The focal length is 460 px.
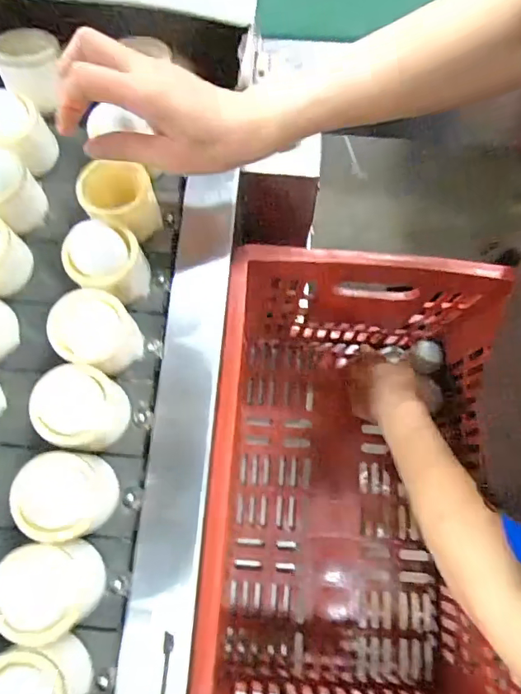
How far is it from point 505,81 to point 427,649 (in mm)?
608

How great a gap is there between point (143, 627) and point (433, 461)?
1.420 ft

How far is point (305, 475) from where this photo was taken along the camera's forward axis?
0.62 meters

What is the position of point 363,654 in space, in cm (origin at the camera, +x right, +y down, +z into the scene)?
(12.6, 37.7, 56.7)

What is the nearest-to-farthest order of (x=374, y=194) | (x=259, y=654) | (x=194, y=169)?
(x=194, y=169), (x=259, y=654), (x=374, y=194)

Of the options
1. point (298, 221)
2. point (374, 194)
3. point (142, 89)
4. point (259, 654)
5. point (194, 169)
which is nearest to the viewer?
point (142, 89)

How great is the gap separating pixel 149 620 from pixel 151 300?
1.404ft

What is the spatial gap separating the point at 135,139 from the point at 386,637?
0.61m

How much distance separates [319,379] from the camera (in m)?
0.66

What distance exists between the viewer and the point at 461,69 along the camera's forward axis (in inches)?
13.12

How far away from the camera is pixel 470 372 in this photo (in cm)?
54.1

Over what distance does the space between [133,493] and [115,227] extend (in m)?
0.22

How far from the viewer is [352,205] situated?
148.9 cm

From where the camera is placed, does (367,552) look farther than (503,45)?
Yes

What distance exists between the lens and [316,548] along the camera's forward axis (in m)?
0.59

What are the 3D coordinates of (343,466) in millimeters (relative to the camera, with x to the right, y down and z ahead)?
(112, 162, 624)

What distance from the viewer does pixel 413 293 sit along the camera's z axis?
1.643 feet

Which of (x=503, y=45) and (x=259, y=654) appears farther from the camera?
(x=259, y=654)

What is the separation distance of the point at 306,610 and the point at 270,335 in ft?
1.18

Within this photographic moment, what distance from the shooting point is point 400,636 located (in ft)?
1.84

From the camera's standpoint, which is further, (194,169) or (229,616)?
(229,616)

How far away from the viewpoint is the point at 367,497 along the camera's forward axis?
2.011 ft

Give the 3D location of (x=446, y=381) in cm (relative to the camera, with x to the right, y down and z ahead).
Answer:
(24.4, 4.5, 60.6)
